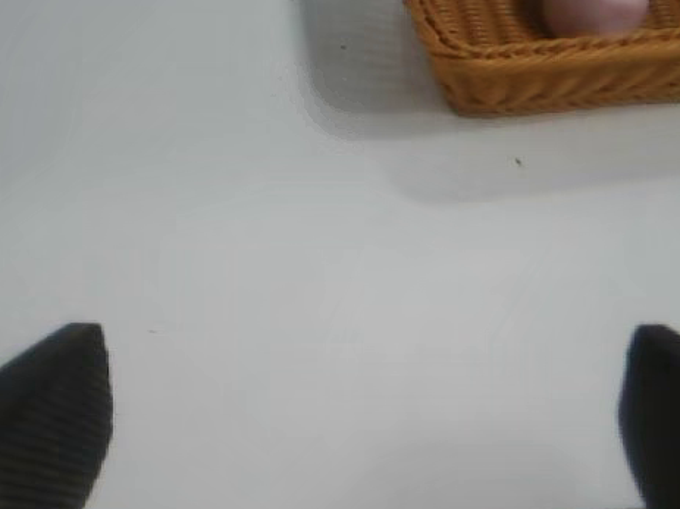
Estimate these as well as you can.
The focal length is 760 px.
Question: How far is point (409, 175) from me, looking through this camera?
Answer: 41.0 cm

Question: what is distance of point (616, 496) to the camera
Answer: 32.0 cm

Question: Of point (223, 115) and point (254, 339), which sits deeper in the scene?
Answer: Point (223, 115)

Question: Report the depth value at point (41, 253).
Answer: 38.9 cm

Question: Which is farther from the spot the photo was taken from, point (470, 198) or point (444, 433)?
Answer: Point (470, 198)

